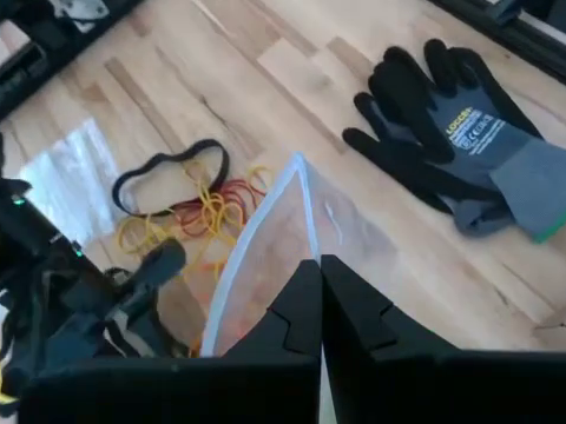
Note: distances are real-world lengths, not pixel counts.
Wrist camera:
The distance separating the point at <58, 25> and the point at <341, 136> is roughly 43.0 cm.
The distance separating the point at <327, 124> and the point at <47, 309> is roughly 30.4 cm.
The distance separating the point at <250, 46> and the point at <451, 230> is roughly 32.2 cm.
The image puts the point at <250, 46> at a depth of 47.5 cm.
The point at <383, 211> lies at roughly 36.5 cm from the camera.
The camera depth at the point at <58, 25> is 52.2 cm.
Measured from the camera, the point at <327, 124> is 41.1 cm away.
